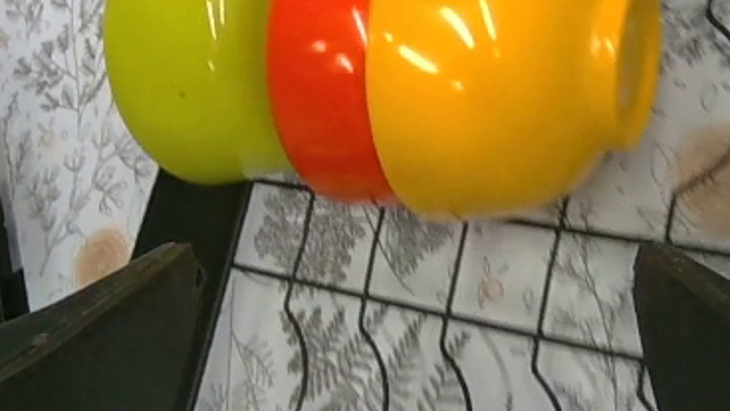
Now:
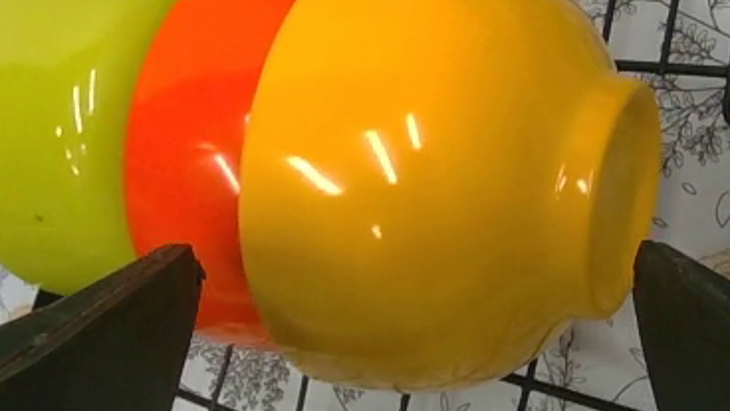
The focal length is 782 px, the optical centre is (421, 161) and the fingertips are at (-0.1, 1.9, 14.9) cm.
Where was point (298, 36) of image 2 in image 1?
out of view
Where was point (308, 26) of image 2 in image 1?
out of view
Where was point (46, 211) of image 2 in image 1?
[188, 90]
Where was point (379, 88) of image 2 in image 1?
out of view
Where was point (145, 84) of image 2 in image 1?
out of view
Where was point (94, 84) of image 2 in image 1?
[223, 0]
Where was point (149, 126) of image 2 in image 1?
[289, 15]
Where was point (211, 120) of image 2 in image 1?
[335, 10]
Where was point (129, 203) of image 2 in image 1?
[272, 76]
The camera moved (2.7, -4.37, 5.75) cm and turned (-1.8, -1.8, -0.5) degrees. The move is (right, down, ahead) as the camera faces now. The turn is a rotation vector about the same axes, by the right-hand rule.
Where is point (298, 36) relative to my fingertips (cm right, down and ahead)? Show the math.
Same point in image 1: out of view, so can't triangulate
Depth by eye ≈ 15.0 cm
Right of the camera = (x − centre x) × depth / focal length = (298 − 421) × 15.0 / 782 = -2.4 cm
Down from the camera = (y − centre y) × depth / focal length = (36 − 161) × 15.0 / 782 = -2.4 cm
Offset = (right, down, depth) − fingertips = (-2.4, -2.4, 15.0) − (-0.1, 1.9, 14.9) = (-2.3, -4.3, 0.1) cm
Between the fingers? no
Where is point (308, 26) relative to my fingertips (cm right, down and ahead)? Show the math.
Same point in image 1: out of view, so can't triangulate
Depth by eye ≈ 15.0 cm
Right of the camera = (x − centre x) × depth / focal length = (308 − 421) × 15.0 / 782 = -2.2 cm
Down from the camera = (y − centre y) × depth / focal length = (26 − 161) × 15.0 / 782 = -2.6 cm
Offset = (right, down, depth) − fingertips = (-2.2, -2.6, 15.0) − (-0.1, 1.9, 14.9) = (-2.1, -4.5, 0.1) cm
Between the fingers? no
